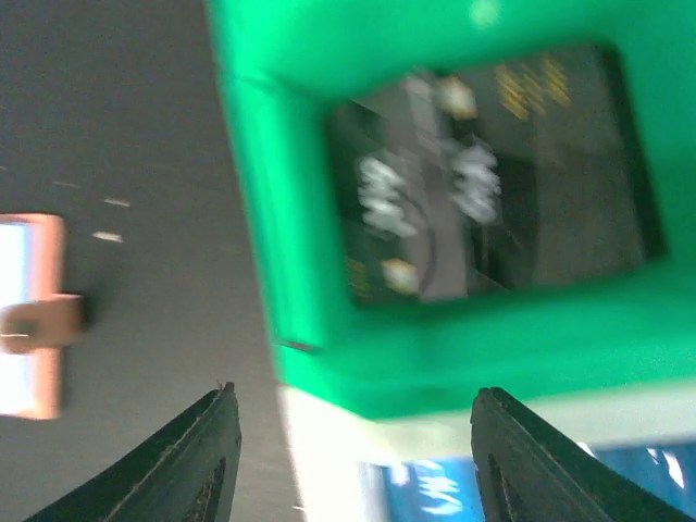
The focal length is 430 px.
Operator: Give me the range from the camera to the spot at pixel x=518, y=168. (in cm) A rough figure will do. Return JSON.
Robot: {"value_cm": 17}
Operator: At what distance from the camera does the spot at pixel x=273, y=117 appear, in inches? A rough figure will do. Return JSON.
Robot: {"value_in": 6}
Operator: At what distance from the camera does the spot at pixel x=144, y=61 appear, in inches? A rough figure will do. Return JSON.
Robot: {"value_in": 8}
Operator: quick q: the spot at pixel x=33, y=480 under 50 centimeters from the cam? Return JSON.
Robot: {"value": true}
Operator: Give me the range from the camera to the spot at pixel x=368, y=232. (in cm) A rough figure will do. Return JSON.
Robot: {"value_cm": 18}
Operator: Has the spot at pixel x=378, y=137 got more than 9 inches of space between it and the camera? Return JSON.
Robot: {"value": false}
